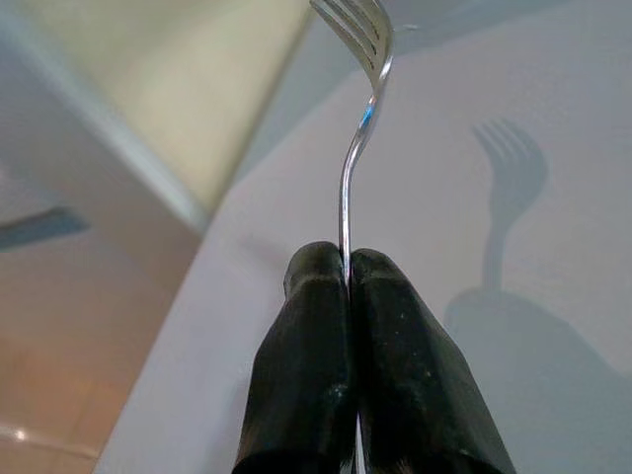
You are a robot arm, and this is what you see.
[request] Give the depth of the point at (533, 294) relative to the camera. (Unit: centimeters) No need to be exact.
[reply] The point at (533, 294) sits about 14cm away.
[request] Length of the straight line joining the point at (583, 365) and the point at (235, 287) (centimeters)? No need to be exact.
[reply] That's roughly 16cm.
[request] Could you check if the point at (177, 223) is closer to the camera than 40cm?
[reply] Yes.
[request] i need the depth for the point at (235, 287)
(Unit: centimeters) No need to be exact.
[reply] Its depth is about 22cm.
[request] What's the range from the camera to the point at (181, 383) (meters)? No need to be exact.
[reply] About 0.19m.
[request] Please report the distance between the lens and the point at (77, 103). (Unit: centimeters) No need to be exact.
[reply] Estimated at 21cm.
